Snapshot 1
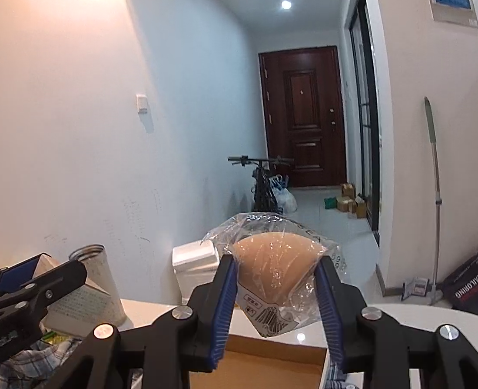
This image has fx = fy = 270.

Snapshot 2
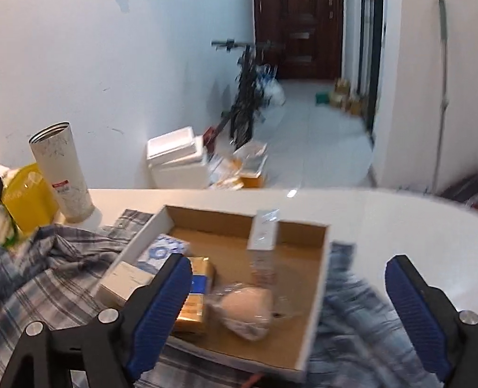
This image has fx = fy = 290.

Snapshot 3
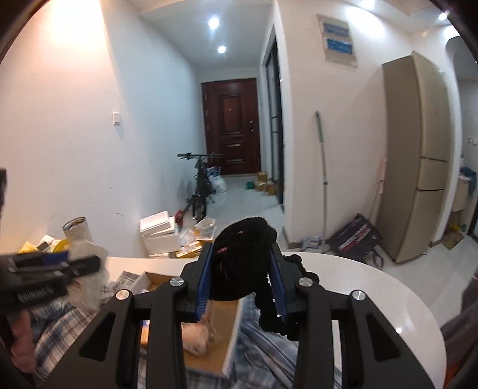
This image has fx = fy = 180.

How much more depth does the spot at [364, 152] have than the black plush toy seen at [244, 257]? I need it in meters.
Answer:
Roughly 1.164 m
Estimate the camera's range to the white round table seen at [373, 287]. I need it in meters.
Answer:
Roughly 0.307 m
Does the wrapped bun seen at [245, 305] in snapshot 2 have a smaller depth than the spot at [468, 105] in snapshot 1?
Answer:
Yes
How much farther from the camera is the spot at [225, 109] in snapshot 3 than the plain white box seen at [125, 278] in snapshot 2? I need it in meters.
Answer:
3.374 m
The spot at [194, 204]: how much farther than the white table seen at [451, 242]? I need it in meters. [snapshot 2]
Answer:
Roughly 0.153 m
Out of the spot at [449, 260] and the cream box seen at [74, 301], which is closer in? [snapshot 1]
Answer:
The cream box seen at [74, 301]
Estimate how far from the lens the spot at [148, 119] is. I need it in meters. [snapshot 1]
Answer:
Roughly 1.364 m
